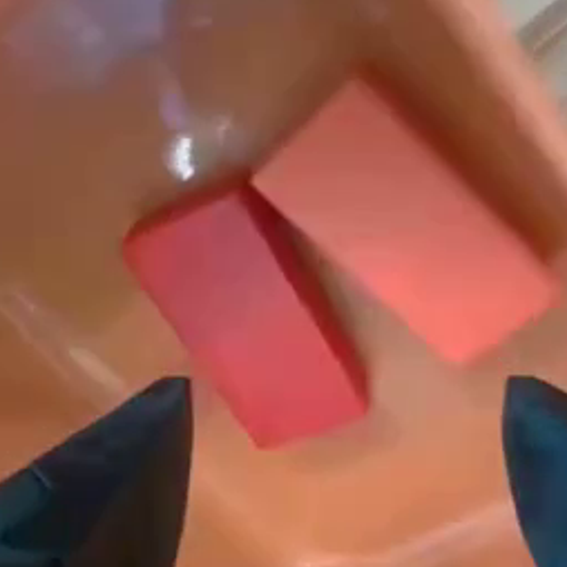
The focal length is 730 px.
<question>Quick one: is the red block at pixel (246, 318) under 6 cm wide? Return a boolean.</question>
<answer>true</answer>
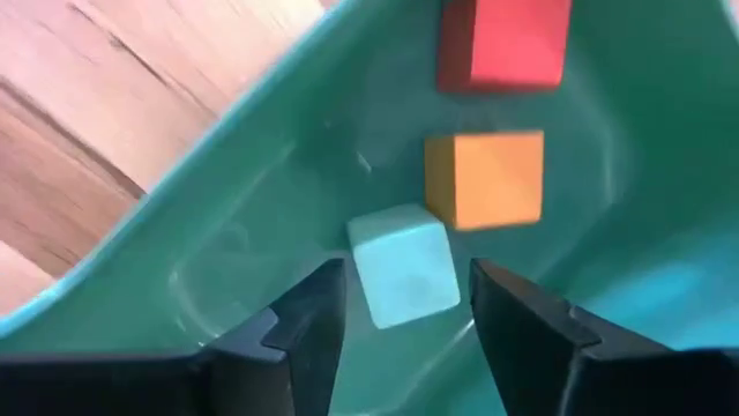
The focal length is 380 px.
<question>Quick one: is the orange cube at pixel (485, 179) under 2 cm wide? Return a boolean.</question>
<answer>false</answer>
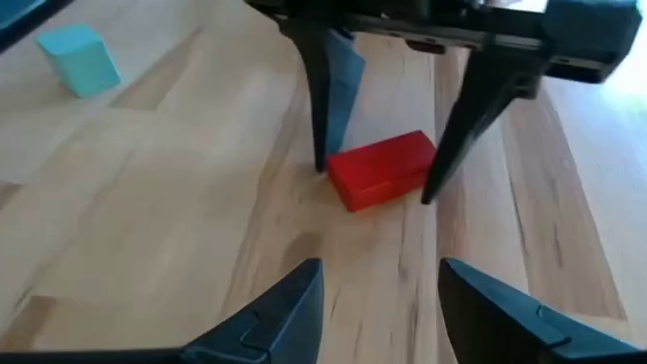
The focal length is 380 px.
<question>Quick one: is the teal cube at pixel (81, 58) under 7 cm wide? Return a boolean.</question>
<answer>true</answer>
